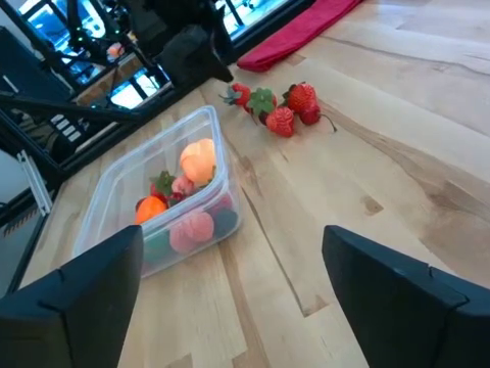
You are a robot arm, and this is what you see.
camera range to the strawberry near (281, 118):
366 millimeters
the strawberry near (281, 118) real width:
29 millimeters
